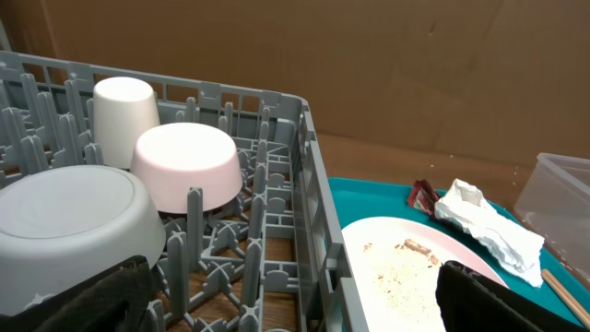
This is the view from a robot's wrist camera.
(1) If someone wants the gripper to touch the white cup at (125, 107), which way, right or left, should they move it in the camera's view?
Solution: Left
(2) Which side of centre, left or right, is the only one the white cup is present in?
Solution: Left
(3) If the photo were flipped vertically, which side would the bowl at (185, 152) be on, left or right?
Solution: Left
